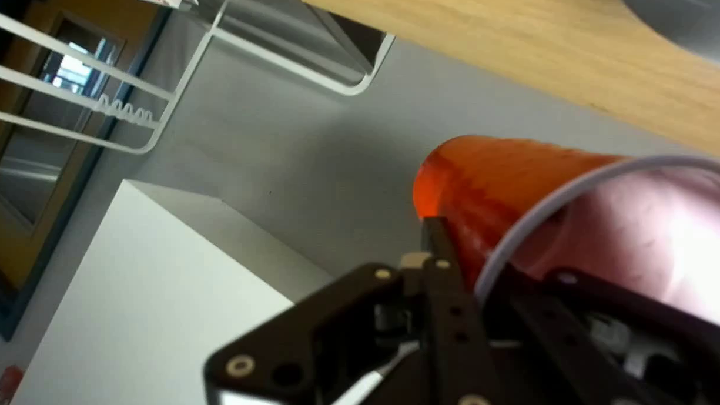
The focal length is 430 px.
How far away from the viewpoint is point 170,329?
3.016ft

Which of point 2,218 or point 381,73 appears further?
point 2,218

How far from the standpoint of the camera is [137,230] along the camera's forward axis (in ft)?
3.260

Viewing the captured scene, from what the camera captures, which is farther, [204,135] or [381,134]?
[204,135]

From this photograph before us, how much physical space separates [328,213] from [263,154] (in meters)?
0.285

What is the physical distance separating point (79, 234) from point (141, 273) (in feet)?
3.307

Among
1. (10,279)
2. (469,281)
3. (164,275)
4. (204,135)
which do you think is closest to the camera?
(469,281)

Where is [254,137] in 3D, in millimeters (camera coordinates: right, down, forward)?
(-311, -190, 1267)

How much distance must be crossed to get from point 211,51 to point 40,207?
1.426 meters

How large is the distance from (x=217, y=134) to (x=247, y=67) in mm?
226

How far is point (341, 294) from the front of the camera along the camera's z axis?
110 millimetres

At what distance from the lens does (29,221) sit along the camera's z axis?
2161 millimetres

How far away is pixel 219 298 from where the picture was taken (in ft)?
2.868

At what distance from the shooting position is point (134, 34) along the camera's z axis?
164.8 cm

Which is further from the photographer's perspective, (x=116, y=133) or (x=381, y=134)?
(x=116, y=133)

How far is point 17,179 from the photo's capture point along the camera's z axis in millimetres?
2239

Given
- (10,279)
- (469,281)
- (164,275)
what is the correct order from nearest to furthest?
(469,281) → (164,275) → (10,279)

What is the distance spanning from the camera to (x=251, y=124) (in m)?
1.276

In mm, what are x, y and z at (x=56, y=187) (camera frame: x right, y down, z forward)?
(-1459, -70, 2068)

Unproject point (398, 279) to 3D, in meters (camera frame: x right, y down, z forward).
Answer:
(0.011, 0.022, 0.123)

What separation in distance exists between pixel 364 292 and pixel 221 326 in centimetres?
83.2

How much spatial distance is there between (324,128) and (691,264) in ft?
3.420

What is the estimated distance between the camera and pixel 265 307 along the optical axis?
824 millimetres
